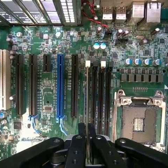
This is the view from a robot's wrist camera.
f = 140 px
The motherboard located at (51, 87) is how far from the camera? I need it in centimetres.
20.4 cm, roughly.
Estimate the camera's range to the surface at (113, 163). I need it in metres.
The depth is 0.075 m.
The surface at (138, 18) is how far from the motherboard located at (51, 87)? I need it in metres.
It's about 0.150 m.
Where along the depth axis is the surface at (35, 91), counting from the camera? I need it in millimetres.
197 mm or so.
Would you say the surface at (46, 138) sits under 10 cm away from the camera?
nope
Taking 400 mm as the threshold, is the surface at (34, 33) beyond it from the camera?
nope
